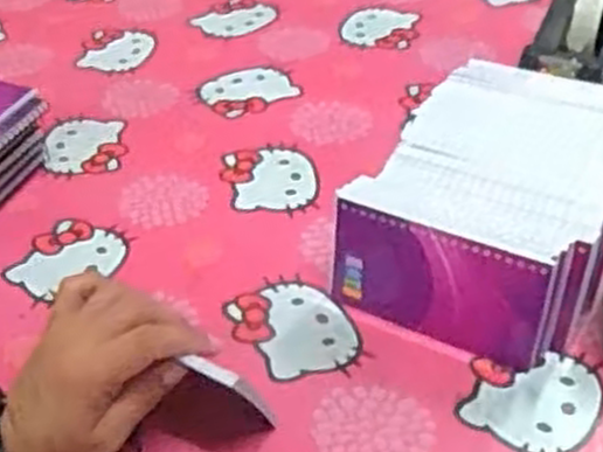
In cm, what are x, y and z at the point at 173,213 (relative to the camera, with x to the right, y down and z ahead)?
(-9.4, -1.0, 67.1)

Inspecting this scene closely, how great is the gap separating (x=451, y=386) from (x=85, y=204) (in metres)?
0.305

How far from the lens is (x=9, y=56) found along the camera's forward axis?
2.824 feet

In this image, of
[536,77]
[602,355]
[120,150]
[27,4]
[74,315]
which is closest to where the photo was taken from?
[74,315]

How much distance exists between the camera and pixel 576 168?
566 millimetres

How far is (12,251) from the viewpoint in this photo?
2.102ft

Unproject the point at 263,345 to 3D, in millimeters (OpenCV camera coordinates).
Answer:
(-24, 74, 569)

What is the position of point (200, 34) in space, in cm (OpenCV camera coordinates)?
(-9.7, -18.5, 88.0)

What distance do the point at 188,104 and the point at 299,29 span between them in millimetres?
160

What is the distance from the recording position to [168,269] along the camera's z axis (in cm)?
62.6

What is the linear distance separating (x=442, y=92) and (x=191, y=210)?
198mm

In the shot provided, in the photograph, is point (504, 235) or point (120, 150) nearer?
point (504, 235)

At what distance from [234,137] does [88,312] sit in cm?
29.9

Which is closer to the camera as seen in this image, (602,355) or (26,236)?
(602,355)

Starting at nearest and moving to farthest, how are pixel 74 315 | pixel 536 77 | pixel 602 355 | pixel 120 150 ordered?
pixel 74 315 → pixel 602 355 → pixel 536 77 → pixel 120 150

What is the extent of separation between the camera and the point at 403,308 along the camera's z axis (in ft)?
1.862

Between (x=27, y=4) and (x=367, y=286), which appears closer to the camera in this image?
(x=367, y=286)

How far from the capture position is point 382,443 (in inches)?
20.14

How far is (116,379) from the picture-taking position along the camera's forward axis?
1.499ft

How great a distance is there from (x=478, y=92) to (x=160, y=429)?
0.311 metres

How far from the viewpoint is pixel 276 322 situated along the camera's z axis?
583 mm

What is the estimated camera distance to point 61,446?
0.454 metres

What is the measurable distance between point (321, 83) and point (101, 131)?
0.644ft
